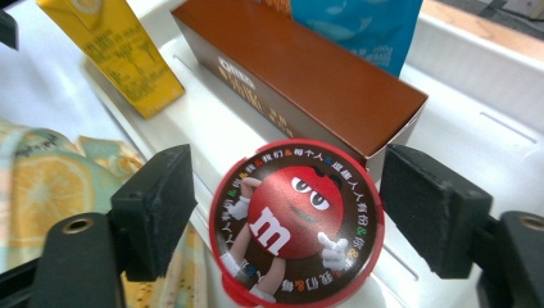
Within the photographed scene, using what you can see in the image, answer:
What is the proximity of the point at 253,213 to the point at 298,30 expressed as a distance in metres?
0.129

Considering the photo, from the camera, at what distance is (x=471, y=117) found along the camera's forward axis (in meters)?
0.191

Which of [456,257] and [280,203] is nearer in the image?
[456,257]

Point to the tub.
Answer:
(295, 218)

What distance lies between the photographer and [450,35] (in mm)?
184

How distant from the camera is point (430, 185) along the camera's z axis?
7.3 cm

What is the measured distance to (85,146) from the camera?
200 mm

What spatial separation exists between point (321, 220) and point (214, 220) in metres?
0.037

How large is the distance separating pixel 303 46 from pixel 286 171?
0.097 metres

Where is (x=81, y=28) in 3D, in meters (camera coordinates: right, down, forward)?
(-0.110, -0.072, 0.160)

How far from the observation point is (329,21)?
173 millimetres

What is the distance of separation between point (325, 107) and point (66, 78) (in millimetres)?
280

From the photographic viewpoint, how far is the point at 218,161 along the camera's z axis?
0.205 meters

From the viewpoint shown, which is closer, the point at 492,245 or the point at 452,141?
the point at 492,245

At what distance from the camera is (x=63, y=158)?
152 mm

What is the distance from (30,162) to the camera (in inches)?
5.65

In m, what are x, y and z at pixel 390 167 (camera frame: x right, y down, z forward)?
(0.038, 0.004, 0.088)

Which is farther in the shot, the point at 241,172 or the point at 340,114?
the point at 340,114
